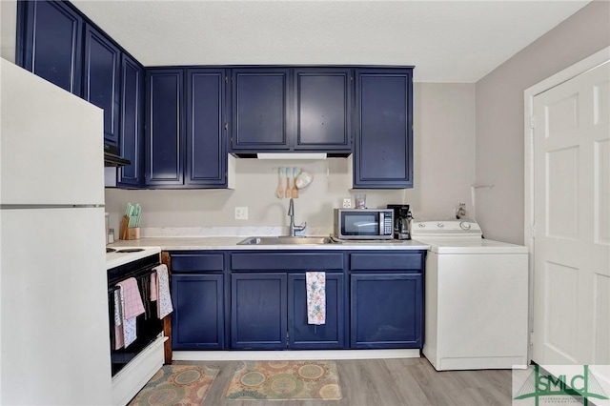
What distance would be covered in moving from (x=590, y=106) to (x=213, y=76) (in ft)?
8.65

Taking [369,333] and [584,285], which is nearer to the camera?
[584,285]

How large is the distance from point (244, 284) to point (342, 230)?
93cm

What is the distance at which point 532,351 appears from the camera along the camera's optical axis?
2.09m

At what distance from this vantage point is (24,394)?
3.14ft

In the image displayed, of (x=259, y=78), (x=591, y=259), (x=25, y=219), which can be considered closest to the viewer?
(x=25, y=219)

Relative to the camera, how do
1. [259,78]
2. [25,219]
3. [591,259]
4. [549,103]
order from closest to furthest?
[25,219] < [591,259] < [549,103] < [259,78]

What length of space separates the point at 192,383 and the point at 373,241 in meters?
1.67

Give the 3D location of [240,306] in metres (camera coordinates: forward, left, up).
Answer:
(2.21, 0.50, -0.80)

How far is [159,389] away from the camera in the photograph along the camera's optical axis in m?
1.89

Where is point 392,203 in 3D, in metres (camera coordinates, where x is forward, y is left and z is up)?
(2.83, -0.86, 0.00)

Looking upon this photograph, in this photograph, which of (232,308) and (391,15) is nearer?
(391,15)

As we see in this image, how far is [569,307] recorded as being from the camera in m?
1.83

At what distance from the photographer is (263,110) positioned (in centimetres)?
246

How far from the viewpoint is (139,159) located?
241 centimetres

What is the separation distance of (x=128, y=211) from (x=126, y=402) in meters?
1.51

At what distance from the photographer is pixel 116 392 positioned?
164 centimetres

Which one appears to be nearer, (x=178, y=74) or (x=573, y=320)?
(x=573, y=320)

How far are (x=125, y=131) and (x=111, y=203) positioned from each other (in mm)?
741

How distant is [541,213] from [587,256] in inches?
16.6

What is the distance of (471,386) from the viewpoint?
6.27 feet

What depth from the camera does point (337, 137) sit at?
247cm

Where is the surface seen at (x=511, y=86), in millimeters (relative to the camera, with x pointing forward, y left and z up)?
(2355, -1699, 961)
